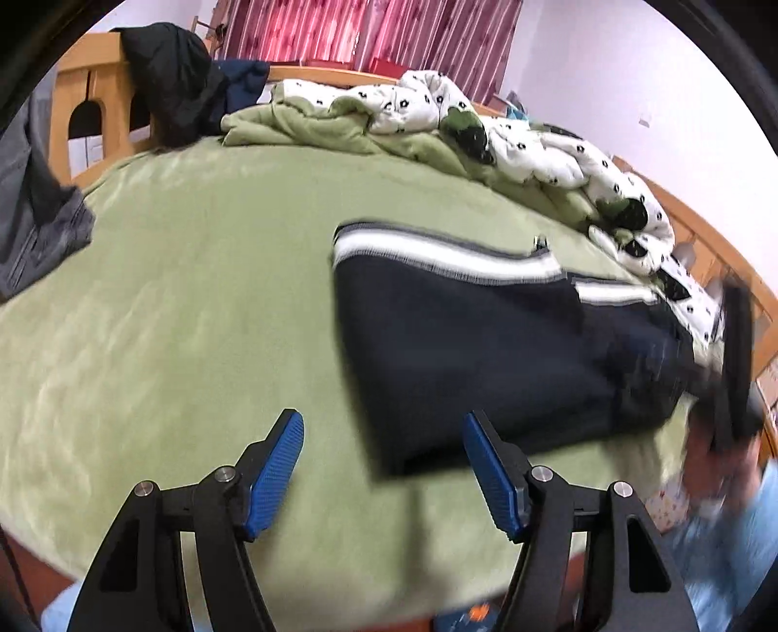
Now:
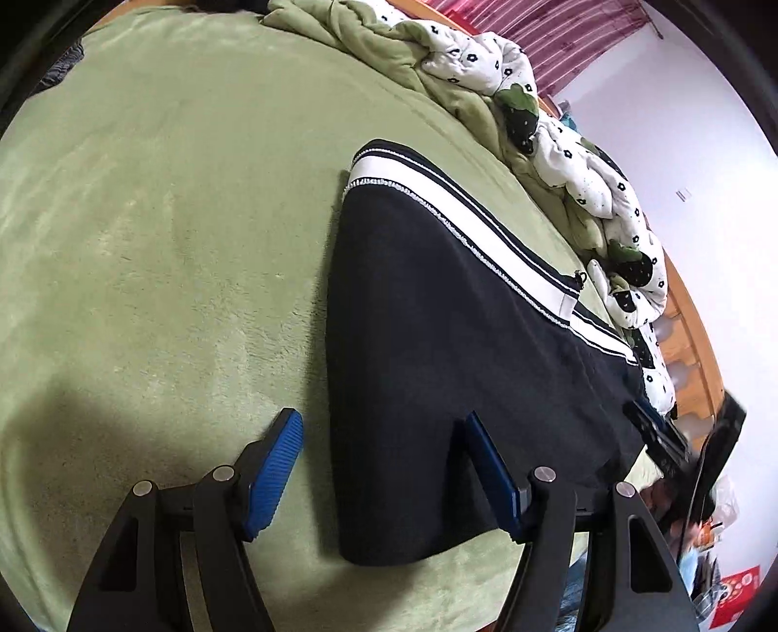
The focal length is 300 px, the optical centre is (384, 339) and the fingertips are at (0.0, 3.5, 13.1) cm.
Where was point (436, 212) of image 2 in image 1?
[405, 260]
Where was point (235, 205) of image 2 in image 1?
[265, 304]
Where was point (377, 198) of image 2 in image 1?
[357, 266]
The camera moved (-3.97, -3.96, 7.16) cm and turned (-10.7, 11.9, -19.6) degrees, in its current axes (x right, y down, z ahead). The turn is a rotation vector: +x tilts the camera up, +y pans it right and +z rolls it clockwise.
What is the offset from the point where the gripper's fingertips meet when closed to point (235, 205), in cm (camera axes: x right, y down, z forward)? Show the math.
Match in image 1: (265, 304)
Lens distortion: too large to triangulate
Estimated depth ~ 13.0 cm
Right of the camera ~ -7.7 cm
Down from the camera ~ -6.9 cm
Offset = (right, down, depth) - fingertips = (-7.7, -6.9, 13.0) - (0.0, 3.5, 13.1) = (-7.7, -10.4, -0.1) cm
Between the fingers? no
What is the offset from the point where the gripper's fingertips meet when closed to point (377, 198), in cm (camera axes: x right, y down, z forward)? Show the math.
Match in image 1: (357, 266)
Lens distortion: small
Corrected for the turn = (357, 266) rotated by (10.7, -11.9, 19.6) degrees = (329, 184)
Shift in x = 329 - 377 = -48 px
Pixels from centre = 329 - 384 = -55 px
Depth = (focal length * move right - pixels from centre * move ahead) / shift = (300 * (-3.97) - (-55) * 7.16) / (-48) = (-1191 - (-393.8)) / (-48) = -797.2 / (-48) = 16.6 cm
Right of the camera ~ -0.5 cm
Down from the camera ~ -8.5 cm
Offset = (right, down, depth) - fingertips = (-0.5, -8.5, 16.6) - (0.0, 3.5, 13.1) = (-0.5, -12.0, 3.5) cm
Between the fingers? no
